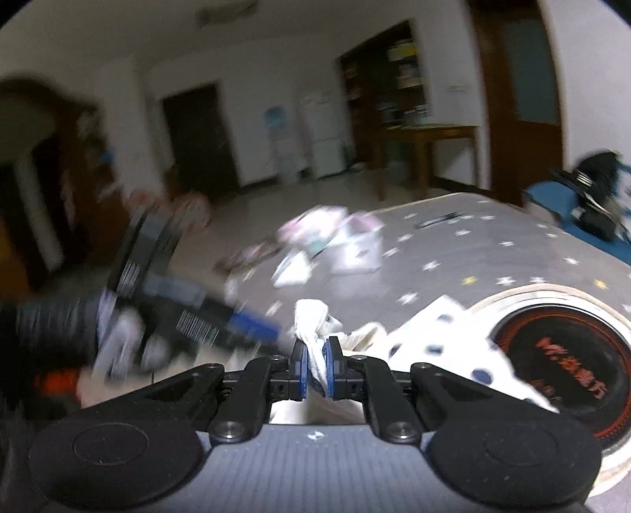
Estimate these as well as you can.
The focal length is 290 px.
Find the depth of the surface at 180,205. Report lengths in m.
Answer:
Around 3.2 m.
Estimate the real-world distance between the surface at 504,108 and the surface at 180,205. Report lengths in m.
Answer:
Around 3.6 m.
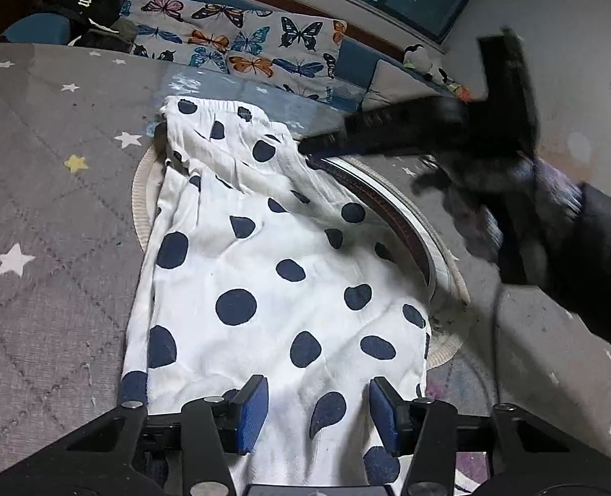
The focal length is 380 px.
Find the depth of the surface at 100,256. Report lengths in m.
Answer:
Around 0.2 m.
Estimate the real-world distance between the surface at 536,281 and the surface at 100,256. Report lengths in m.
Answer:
Around 0.3 m.
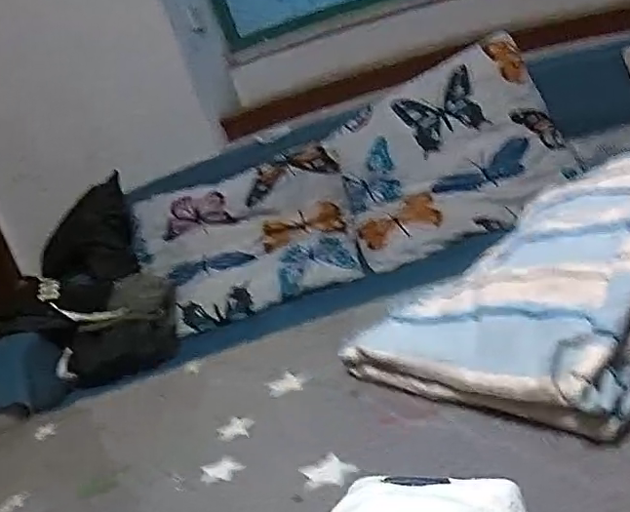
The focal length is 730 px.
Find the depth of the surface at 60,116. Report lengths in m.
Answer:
Around 2.2 m.
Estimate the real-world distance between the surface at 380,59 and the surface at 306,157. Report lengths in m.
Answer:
Around 0.8 m.
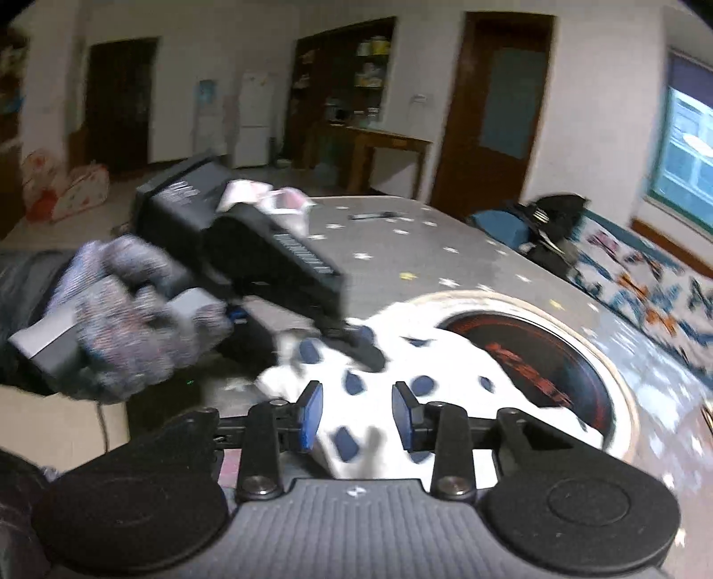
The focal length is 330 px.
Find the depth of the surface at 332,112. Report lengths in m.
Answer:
Around 3.7 m.
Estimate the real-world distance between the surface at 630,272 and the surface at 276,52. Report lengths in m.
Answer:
Around 5.1 m.
